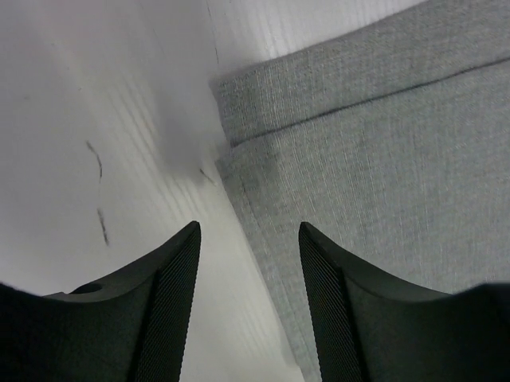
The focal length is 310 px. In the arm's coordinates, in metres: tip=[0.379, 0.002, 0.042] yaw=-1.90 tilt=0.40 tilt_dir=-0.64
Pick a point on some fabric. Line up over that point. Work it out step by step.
Fabric: pixel (369, 135)
Where the gripper would land: (242, 200)
Offset right in the picture ≈ 0.068 m
Offset up in the picture ≈ 0.035 m
Picture right, in the arm's axes = (cos(yaw), sin(yaw)) = (cos(-1.90), sin(-1.90)) = (-0.323, -0.946)
Picture up, in the arm's axes = (-sin(yaw), cos(yaw)) = (0.946, -0.323)
Move = offset right · picture right + offset up · picture up = 0.068 · (-0.323, -0.946) + 0.035 · (0.946, -0.323) = (0.011, -0.076) m
Target = tip + move = (0.379, 0.002) + (0.011, -0.076) = (0.390, -0.074) m
Length of the move = √(0.011² + (-0.076)²) = 0.077 m
Lined up to begin with (within 0.02 m)? 0.077 ≥ 0.02, so no
